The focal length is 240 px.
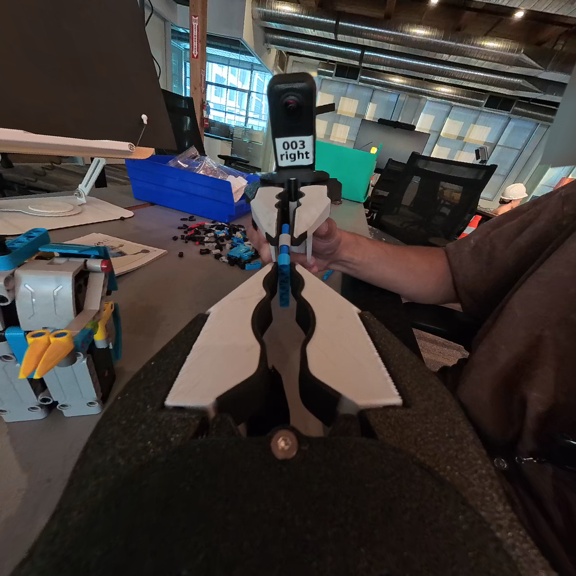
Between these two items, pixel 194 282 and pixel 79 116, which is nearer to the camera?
pixel 194 282

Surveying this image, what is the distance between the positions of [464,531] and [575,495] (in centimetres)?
28.0

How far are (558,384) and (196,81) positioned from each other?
16.041ft

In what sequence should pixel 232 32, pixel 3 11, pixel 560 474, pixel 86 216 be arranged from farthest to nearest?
pixel 232 32, pixel 86 216, pixel 3 11, pixel 560 474

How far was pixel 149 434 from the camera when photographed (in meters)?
0.057

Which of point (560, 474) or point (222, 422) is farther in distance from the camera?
point (560, 474)

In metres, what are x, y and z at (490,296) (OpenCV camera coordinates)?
(0.291, 0.012, 0.347)

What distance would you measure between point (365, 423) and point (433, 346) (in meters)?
1.758

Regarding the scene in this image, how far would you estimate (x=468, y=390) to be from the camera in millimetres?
280

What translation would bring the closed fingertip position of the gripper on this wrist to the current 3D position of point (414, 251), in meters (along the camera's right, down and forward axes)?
(0.206, -0.046, 0.243)

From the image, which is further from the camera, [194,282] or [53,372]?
[194,282]

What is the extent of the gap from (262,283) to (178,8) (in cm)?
657.8

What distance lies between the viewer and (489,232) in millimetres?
349

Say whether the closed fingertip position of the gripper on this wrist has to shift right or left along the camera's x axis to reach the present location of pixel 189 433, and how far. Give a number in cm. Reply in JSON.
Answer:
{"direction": "left", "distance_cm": 2.3}

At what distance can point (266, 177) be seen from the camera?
247mm

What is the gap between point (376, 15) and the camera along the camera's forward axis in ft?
12.428

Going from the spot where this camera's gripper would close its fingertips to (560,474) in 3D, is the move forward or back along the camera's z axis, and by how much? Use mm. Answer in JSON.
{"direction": "forward", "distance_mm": 51}

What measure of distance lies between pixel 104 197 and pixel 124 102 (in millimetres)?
244

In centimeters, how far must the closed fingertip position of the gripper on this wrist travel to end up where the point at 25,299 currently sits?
14.1

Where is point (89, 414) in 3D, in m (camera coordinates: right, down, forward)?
(-0.144, 0.092, 0.176)

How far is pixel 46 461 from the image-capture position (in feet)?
0.487

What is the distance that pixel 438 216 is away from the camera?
1.309 meters

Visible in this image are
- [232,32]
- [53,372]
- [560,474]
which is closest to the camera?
[53,372]

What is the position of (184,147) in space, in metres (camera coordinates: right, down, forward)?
(-0.710, -0.963, 1.655)

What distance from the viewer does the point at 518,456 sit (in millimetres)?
224

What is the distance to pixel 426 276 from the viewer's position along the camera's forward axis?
0.382 metres
